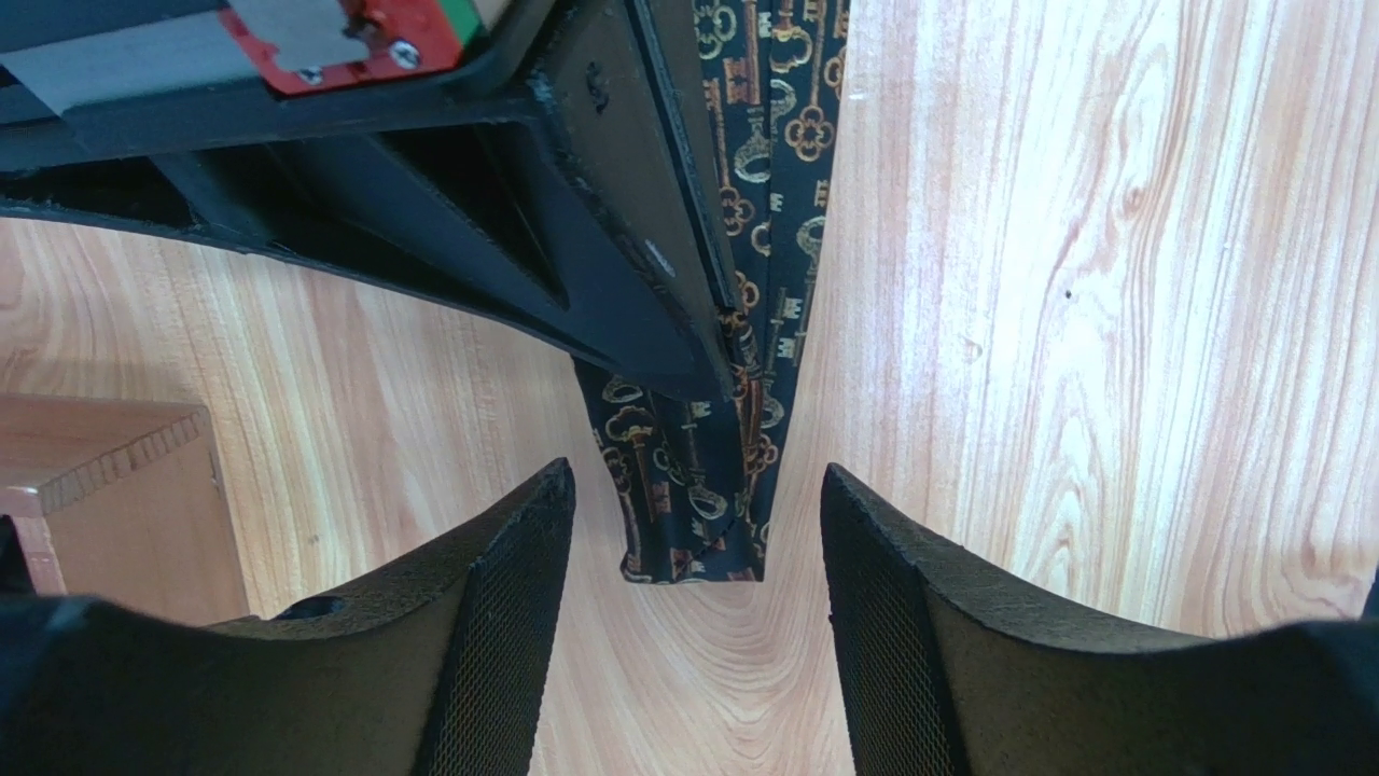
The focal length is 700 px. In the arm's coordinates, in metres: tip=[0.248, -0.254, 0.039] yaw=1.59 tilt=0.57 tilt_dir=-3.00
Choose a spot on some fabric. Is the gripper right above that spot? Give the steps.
Fabric: at (692, 451)
Spot straight below the gripper: (701, 455)
Error right in the picture ~ -0.002 m
Error up in the picture ~ 0.001 m
Picture right, in the arm's axes = (cos(yaw), sin(yaw)) = (cos(1.59), sin(1.59)) = (-0.019, 1.000)
Picture up, in the arm's axes = (-sin(yaw), cos(yaw)) = (-1.000, -0.019)
Move = error right * picture right + error up * picture up = -0.002 * (-0.019, 1.000) + 0.001 * (-1.000, -0.019) = (-0.001, -0.002) m
Goal = tip + move = (0.248, -0.254) + (-0.001, -0.002) = (0.247, -0.256) m
Length of the move = sqrt((-0.001)**2 + (-0.002)**2) = 0.002 m
Lined up (within 0.02 m)? 0.002 < 0.02, so yes
